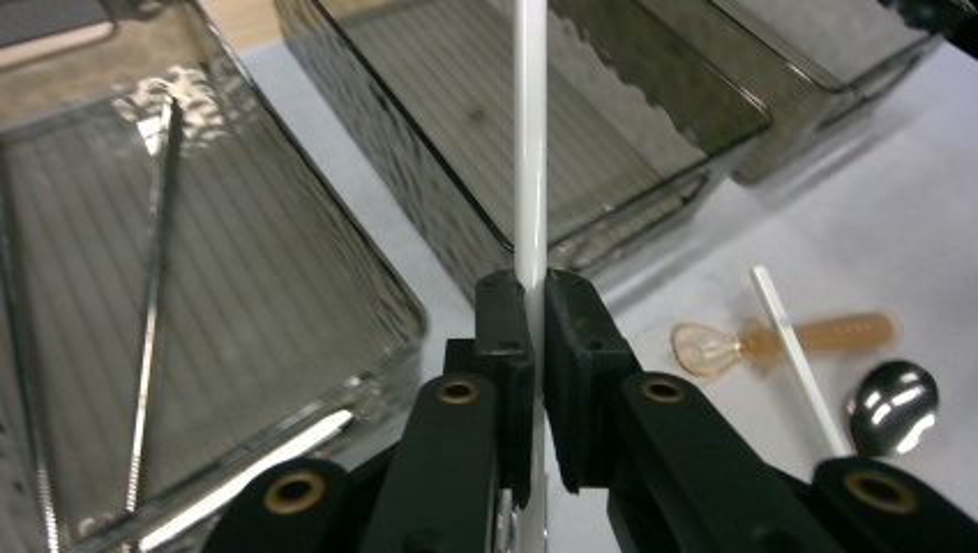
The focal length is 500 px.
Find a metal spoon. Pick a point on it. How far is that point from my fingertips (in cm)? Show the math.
Where the fingertips would meet: at (531, 309), depth ≈ 11.4 cm
Metal spoon: at (891, 408), depth ≈ 23.3 cm
Forward = object depth − fingertip depth = 23.3 − 11.4 = 11.9 cm
Right of the fingertips ≈ 18.0 cm
Down from the fingertips ≈ 5.5 cm
Distance = √(forward² + right² + down²) = √(11.9² + 18.0² + 5.5²) = 22.3 cm
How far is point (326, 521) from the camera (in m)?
0.050
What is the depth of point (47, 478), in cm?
19.5
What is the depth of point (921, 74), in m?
0.390
